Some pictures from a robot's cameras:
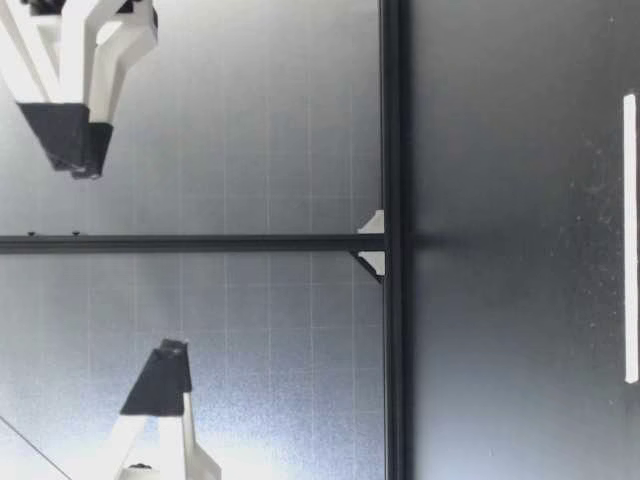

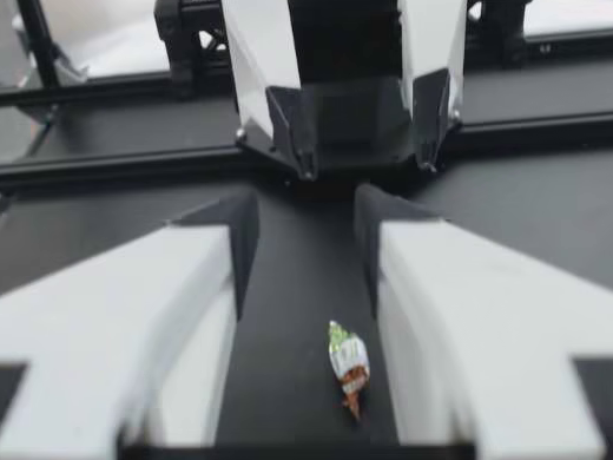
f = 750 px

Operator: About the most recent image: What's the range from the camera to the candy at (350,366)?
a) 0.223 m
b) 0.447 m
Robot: b
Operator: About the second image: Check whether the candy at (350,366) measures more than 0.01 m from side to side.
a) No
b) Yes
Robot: b
